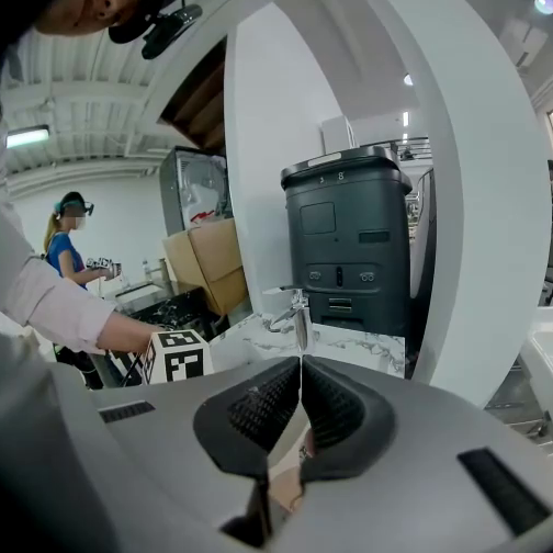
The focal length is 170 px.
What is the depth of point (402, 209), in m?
0.583
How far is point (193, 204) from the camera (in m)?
1.309
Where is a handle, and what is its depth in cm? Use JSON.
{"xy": [301, 302], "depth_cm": 35.4}
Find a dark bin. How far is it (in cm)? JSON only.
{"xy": [352, 238], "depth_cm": 63.9}
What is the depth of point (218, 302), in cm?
81.4
